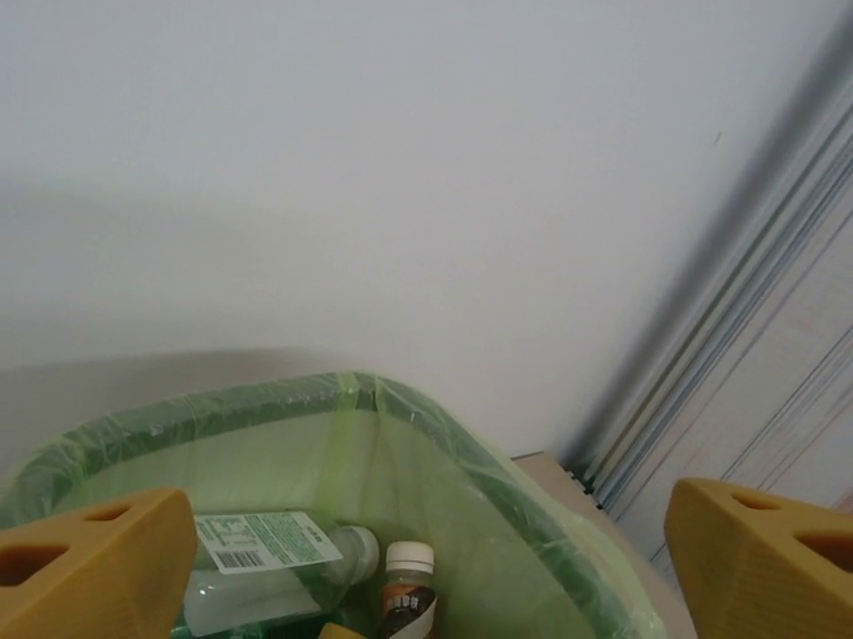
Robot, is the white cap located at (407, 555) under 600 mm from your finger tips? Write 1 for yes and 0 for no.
1
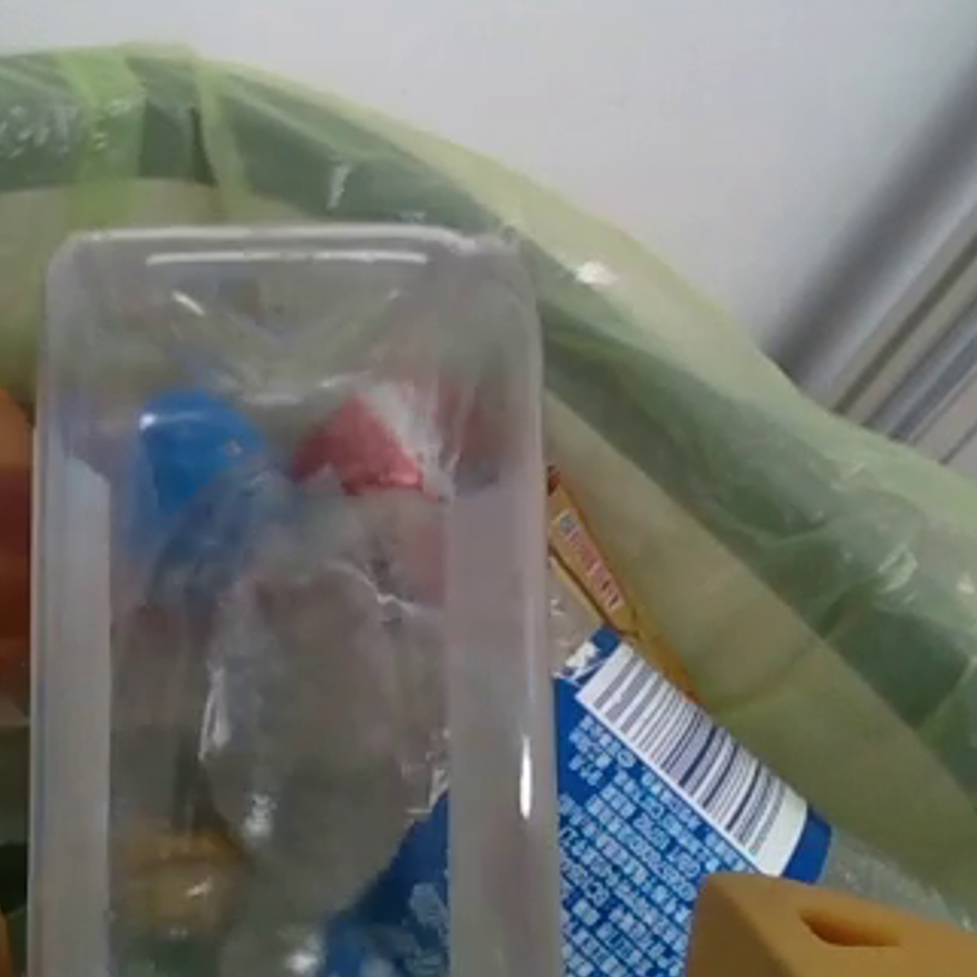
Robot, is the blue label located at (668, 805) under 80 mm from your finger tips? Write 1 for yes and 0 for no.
1
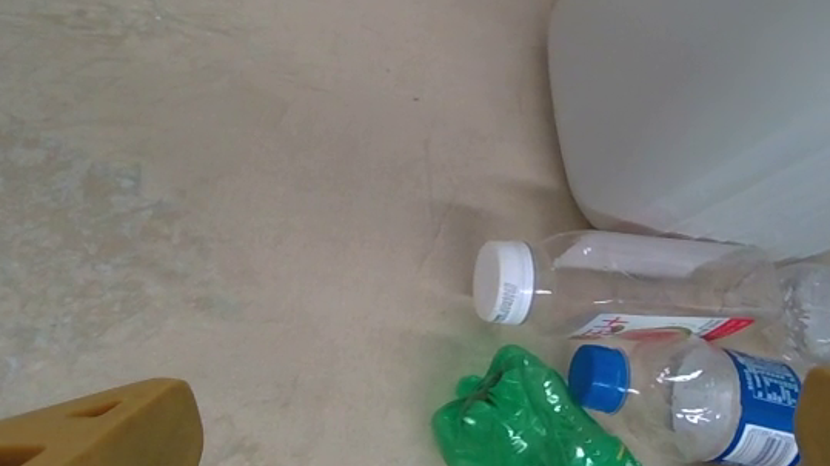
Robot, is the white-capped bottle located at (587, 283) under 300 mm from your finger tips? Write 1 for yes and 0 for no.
1
